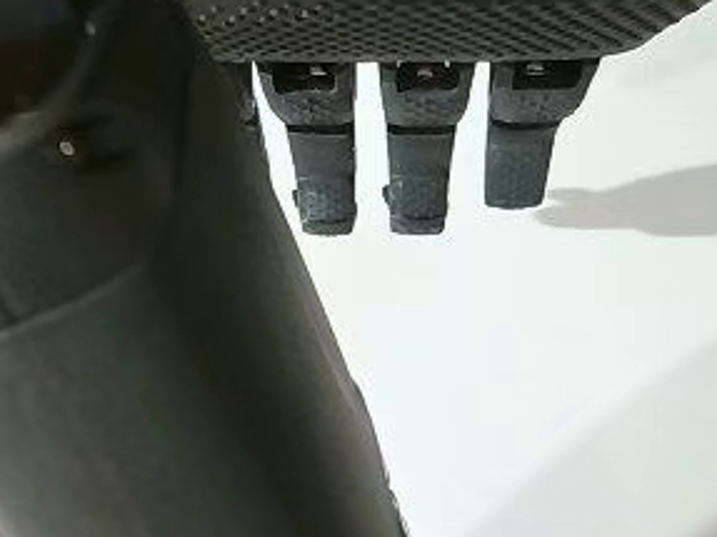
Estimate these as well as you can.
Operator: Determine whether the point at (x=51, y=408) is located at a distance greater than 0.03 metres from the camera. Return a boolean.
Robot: True
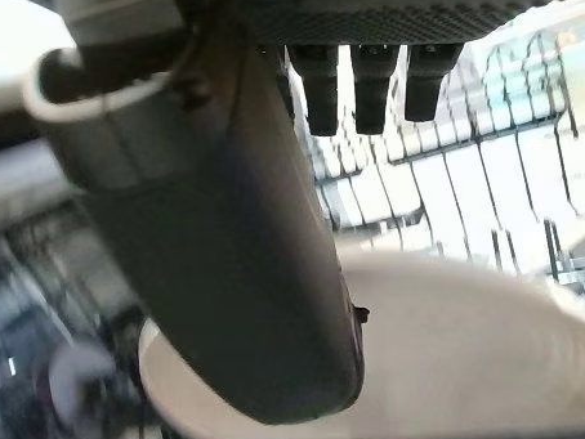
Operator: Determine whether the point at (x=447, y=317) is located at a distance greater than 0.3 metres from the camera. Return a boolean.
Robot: False
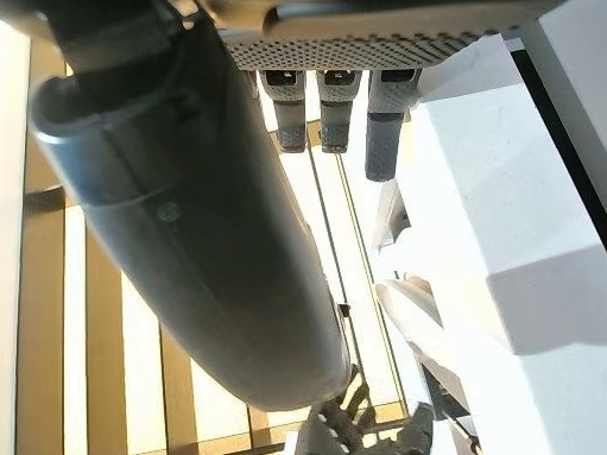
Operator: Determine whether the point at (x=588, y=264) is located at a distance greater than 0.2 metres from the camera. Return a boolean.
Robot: False
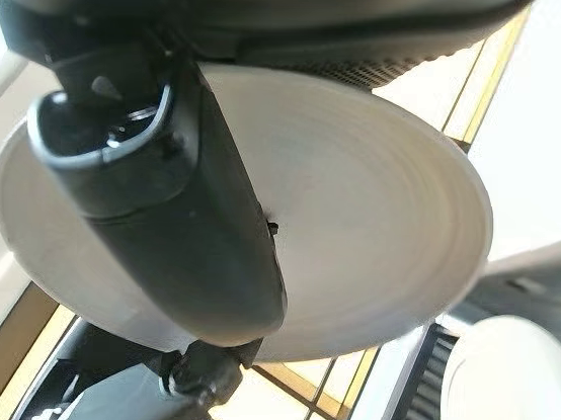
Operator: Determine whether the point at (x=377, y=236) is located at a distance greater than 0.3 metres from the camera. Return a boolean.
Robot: False
